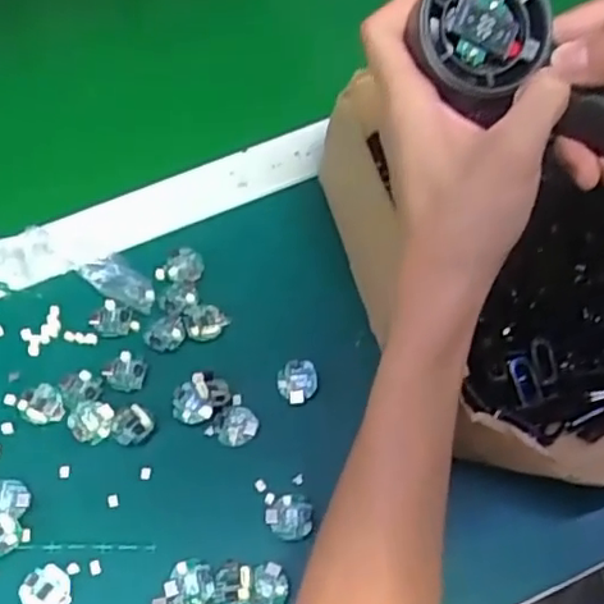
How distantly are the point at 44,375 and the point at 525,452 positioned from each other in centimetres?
27.7

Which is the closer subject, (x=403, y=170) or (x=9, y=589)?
(x=403, y=170)

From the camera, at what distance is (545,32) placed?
0.33m

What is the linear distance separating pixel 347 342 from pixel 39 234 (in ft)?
0.67

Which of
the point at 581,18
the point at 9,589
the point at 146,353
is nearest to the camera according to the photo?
the point at 581,18

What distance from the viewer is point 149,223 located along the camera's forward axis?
1.626ft

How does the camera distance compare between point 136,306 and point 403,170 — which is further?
point 136,306

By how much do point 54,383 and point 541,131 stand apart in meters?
0.30

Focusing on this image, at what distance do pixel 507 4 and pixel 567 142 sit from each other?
0.07 meters

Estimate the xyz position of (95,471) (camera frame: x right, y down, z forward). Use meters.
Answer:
(-0.115, 0.095, 0.411)

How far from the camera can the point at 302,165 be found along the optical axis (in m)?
0.52

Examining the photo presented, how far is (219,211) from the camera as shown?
20.07 inches

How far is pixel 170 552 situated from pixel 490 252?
8.89 inches

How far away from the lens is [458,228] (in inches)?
12.39

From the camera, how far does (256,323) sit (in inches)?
17.94

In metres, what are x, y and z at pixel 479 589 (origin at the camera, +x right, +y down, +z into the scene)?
(0.090, 0.146, 0.364)

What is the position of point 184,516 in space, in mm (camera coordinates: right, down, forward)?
(-64, 117, 399)

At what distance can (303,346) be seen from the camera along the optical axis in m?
0.45

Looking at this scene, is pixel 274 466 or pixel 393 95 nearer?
pixel 393 95

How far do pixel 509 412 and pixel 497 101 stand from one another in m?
0.17

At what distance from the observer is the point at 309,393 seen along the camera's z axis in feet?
1.40

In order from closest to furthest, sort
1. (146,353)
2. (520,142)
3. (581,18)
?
(520,142) → (581,18) → (146,353)

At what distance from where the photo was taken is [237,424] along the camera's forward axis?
420 mm
